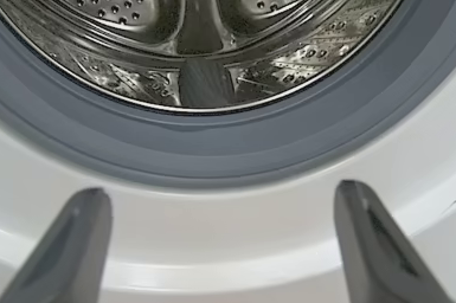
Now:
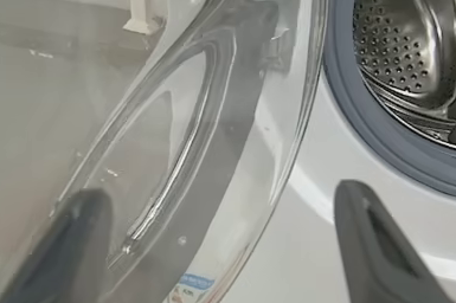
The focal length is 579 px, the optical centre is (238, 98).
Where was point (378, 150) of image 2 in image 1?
[33, 148]
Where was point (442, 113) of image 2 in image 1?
[169, 46]
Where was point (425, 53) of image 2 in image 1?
out of view
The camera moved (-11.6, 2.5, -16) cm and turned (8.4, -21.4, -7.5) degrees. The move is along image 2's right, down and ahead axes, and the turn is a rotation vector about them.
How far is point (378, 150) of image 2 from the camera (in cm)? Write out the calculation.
In image 1: (33, 148)
Lens distortion: small
Corrected for the turn = (33, 148) rotated by (-8.4, 21.4, 7.5) degrees = (245, 218)
Shift in x = 245 − 378 = -133 px
Pixels from centre = 245 − 238 = 7 px
Depth = (focal length × move right − pixels from centre × move ahead) ÷ shift = (579 × (-11.6) − 7 × (-16)) ÷ (-133) = (-6716.4 − (-112)) ÷ (-133) = -6604.4 ÷ (-133) = 49.7 cm
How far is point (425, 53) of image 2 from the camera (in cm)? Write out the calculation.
In image 1: out of view, so can't triangulate
Estimated depth ≈ 76.7 cm
